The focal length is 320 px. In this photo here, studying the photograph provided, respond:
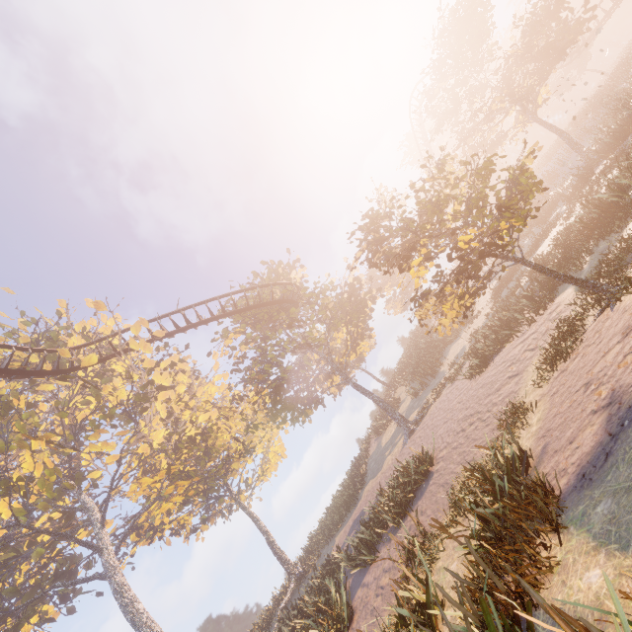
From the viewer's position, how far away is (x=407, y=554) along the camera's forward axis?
968 cm

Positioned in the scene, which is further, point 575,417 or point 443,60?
point 443,60

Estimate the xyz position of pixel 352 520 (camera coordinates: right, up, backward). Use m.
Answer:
(2.59, -14.74, -22.73)

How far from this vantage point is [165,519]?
25266 mm

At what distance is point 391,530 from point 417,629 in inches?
249

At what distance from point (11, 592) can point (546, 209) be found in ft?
154

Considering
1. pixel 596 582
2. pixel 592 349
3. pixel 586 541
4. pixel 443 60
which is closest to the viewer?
pixel 596 582

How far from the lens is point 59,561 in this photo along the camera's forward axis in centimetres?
2578

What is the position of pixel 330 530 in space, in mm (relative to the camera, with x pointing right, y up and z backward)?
(1182, -17736, -26094)

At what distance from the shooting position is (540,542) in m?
4.62

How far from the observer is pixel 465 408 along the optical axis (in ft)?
46.5

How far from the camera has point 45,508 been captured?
59.2ft

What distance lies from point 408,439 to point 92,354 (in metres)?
22.2

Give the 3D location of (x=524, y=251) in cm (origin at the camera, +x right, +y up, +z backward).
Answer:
(1744, 540, -2639)

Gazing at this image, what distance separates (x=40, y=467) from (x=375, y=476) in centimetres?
2230

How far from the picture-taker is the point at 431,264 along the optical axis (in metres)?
9.40

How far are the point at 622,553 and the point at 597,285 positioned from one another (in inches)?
302

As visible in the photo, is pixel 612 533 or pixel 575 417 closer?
pixel 612 533

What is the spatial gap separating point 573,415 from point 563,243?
14.5 metres

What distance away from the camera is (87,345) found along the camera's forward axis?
21.5 m

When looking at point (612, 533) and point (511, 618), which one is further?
point (511, 618)

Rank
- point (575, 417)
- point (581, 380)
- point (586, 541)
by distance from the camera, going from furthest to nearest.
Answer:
1. point (581, 380)
2. point (575, 417)
3. point (586, 541)

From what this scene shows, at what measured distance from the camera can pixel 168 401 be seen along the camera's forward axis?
1171 inches
